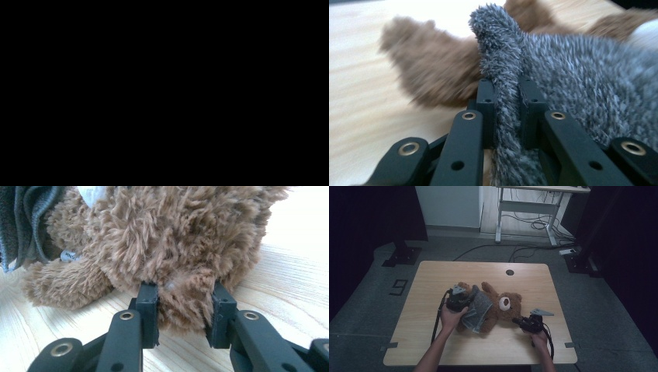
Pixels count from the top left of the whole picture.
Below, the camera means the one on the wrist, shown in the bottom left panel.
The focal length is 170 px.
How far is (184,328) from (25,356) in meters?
0.191

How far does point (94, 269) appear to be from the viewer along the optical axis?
0.559 ft

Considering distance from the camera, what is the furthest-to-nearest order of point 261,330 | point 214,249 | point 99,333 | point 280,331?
point 99,333, point 280,331, point 214,249, point 261,330

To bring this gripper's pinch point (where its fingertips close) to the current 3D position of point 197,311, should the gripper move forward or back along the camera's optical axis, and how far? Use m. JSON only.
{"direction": "back", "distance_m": 0.035}

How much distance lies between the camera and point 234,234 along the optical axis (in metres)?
0.080

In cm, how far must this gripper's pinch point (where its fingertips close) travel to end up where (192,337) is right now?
3.9

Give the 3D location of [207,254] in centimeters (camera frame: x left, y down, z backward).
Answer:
(-2.0, -1.2, -8.0)

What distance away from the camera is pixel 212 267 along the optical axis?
81 millimetres

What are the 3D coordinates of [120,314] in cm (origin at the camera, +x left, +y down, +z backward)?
(1.8, 1.5, -6.9)

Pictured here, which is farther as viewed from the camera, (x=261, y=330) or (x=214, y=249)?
(x=214, y=249)

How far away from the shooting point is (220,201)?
0.240 ft

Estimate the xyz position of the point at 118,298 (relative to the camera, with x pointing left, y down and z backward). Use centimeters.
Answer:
(5.0, 2.2, -18.2)

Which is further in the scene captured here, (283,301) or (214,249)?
(283,301)

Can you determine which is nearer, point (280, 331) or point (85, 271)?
point (280, 331)

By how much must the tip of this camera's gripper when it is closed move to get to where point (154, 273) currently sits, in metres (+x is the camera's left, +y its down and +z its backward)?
(0.013, -0.009, 0.031)

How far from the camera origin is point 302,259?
129mm

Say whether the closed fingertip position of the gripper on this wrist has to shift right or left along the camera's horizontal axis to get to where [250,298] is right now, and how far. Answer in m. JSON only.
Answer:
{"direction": "right", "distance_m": 0.056}

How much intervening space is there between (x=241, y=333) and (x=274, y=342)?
1.1 cm

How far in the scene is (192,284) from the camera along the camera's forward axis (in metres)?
0.077

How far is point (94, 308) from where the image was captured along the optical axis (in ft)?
0.603

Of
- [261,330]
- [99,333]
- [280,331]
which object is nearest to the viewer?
[261,330]

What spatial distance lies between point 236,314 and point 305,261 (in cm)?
10.0

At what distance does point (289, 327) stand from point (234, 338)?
60 mm

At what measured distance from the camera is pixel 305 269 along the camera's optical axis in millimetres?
123

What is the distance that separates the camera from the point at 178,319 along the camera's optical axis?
81mm

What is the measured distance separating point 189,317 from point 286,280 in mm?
91
